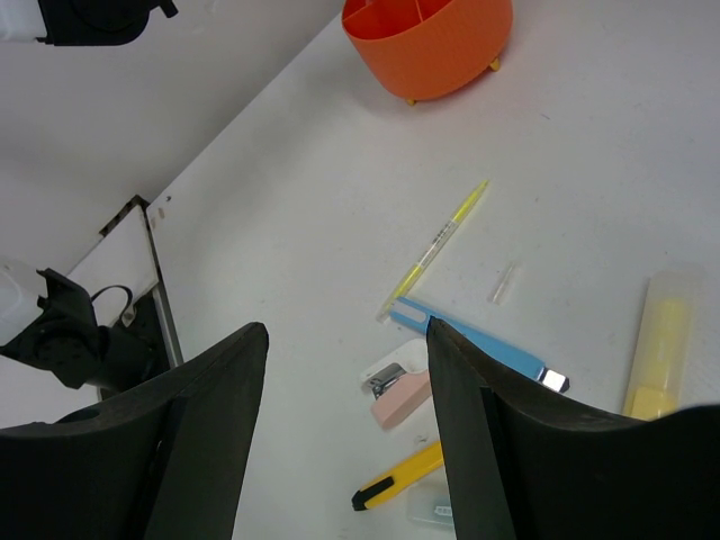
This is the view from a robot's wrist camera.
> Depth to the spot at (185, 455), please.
About 3.2 inches from the camera.
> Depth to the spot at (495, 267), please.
About 13.3 inches from the camera.
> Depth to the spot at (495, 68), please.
About 16.5 inches from the camera.
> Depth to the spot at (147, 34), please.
About 22.5 inches from the camera.
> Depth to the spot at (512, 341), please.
About 12.1 inches from the camera.
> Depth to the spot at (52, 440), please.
About 1.9 inches from the camera.
